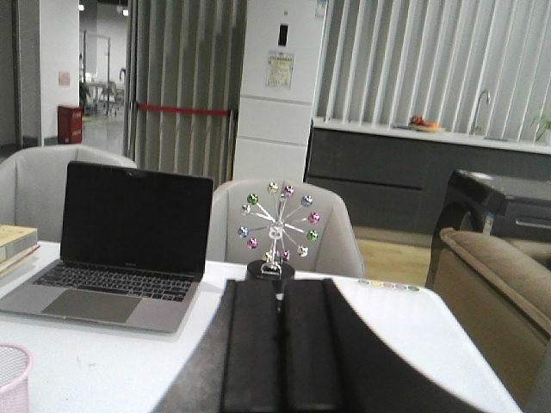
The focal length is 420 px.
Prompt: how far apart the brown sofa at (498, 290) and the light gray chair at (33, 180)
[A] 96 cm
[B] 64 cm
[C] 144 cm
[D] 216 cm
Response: C

